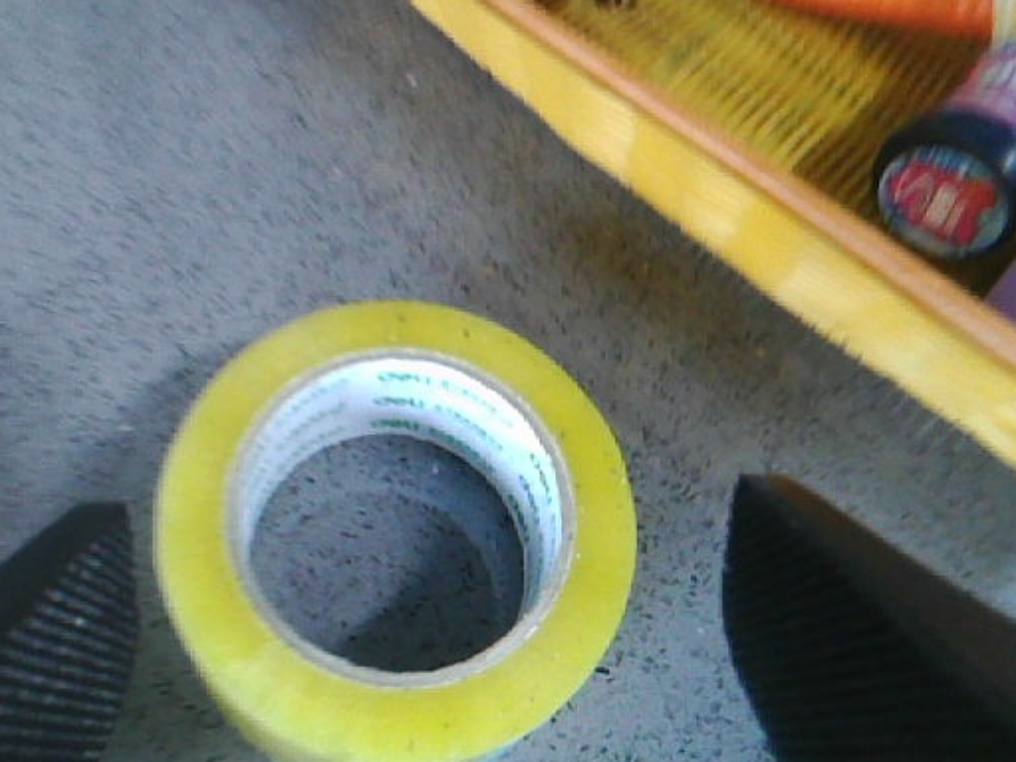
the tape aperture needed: 10.6 centimeters
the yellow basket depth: 35.6 centimeters
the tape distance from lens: 24.7 centimeters
